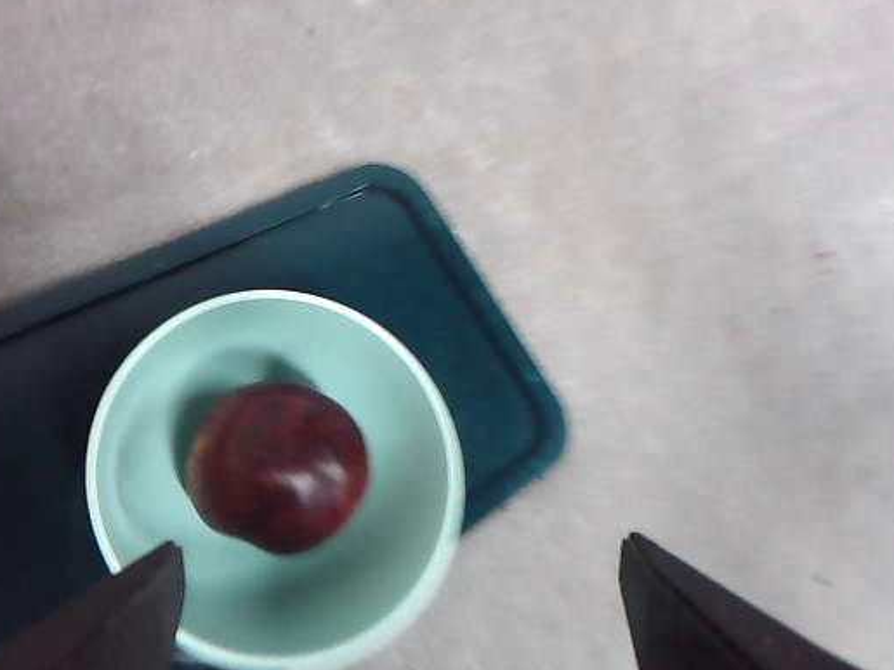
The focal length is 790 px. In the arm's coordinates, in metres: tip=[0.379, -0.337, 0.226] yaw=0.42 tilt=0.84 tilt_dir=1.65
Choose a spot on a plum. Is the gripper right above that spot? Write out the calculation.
Plum: pixel (280, 467)
Going straight down, the gripper lands at: (249, 642)
Gap right in the picture ≈ 0.004 m
Gap up in the picture ≈ 0.054 m
Picture right, in the arm's axes = (cos(yaw), sin(yaw)) = (cos(0.42), sin(0.42)) = (0.913, 0.408)
Picture up, in the arm's axes = (-sin(yaw), cos(yaw)) = (-0.408, 0.913)
Move = gap right * picture right + gap up * picture up = 0.004 * (0.913, 0.408) + 0.054 * (-0.408, 0.913) = (-0.018, 0.051) m
Target = tip + move = (0.379, -0.337) + (-0.018, 0.051) = (0.361, -0.286) m
Distance to move = sqrt((-0.018)^2 + 0.051^2) = 0.054 m
Lined up (within 0.02 m)? 0.054 >= 0.02, so no
